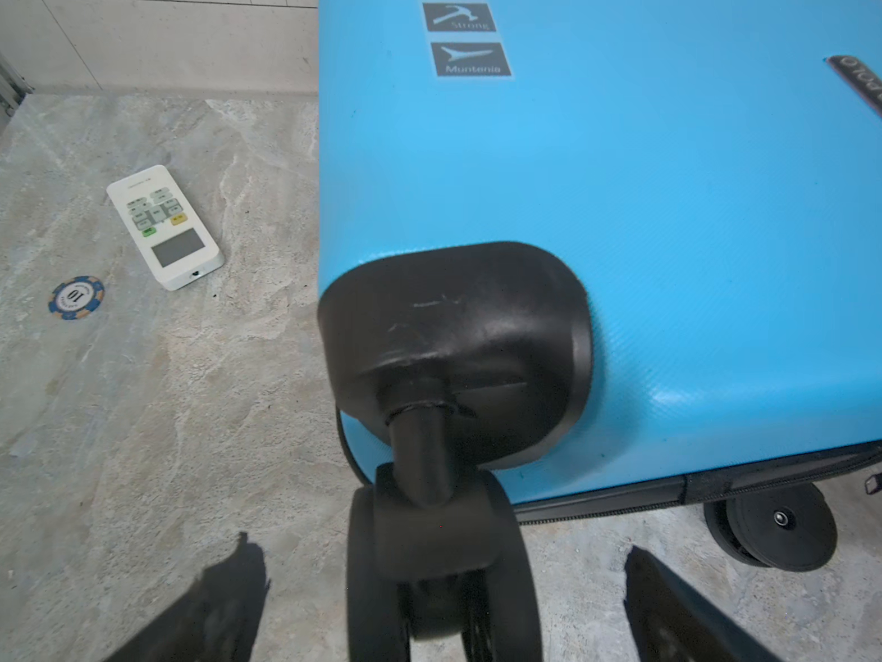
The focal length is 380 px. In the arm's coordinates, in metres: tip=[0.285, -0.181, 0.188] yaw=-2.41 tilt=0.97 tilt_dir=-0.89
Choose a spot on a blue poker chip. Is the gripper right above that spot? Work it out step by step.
Blue poker chip: at (78, 295)
Where the gripper would land: (419, 566)
Gap right in the picture ≈ -0.294 m
Gap up in the picture ≈ 0.190 m
Picture right, in the arm's axes = (cos(yaw), sin(yaw)) = (cos(-2.41), sin(-2.41)) = (-0.744, -0.668)
Picture up, in the arm's axes = (-sin(yaw), cos(yaw)) = (0.668, -0.744)
Move = gap right × picture right + gap up × picture up = -0.294 × (-0.744, -0.668) + 0.190 × (0.668, -0.744) = (0.346, 0.055) m
New position = tip + move = (0.285, -0.181) + (0.346, 0.055) = (0.631, -0.126) m
Distance to move = √(0.346² + 0.055²) = 0.350 m
Lined up (within 0.02 m)? 0.350 ≥ 0.02, so no
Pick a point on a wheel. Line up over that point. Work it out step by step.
Wheel: at (730, 548)
Where the gripper would land: (419, 566)
Gap right in the picture ≈ 0.218 m
Gap up in the picture ≈ 0.010 m
Picture right, in the arm's axes = (cos(yaw), sin(yaw)) = (cos(-2.41), sin(-2.41)) = (-0.744, -0.668)
Picture up, in the arm's axes = (-sin(yaw), cos(yaw)) = (0.668, -0.744)
Move = gap right × picture right + gap up × picture up = 0.218 × (-0.744, -0.668) + 0.010 × (0.668, -0.744) = (-0.156, -0.153) m
New position = tip + move = (0.285, -0.181) + (-0.156, -0.153) = (0.129, -0.334) m
Distance to move = √((-0.156)² + (-0.153)²) = 0.219 m
Lined up before the move (within 0.02 m)? 0.219 ≥ 0.02, so no
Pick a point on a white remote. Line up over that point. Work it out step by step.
White remote: at (179, 250)
Where the gripper would land: (419, 566)
Gap right in the picture ≈ -0.215 m
Gap up in the picture ≈ 0.226 m
Picture right, in the arm's axes = (cos(yaw), sin(yaw)) = (cos(-2.41), sin(-2.41)) = (-0.744, -0.668)
Picture up, in the arm's axes = (-sin(yaw), cos(yaw)) = (0.668, -0.744)
Move = gap right × picture right + gap up × picture up = -0.215 × (-0.744, -0.668) + 0.226 × (0.668, -0.744) = (0.311, -0.025) m
New position = tip + move = (0.285, -0.181) + (0.311, -0.025) = (0.596, -0.206) m
Distance to move = √(0.311² + (-0.025)²) = 0.312 m
Lined up before the move (within 0.02 m)? 0.312 ≥ 0.02, so no
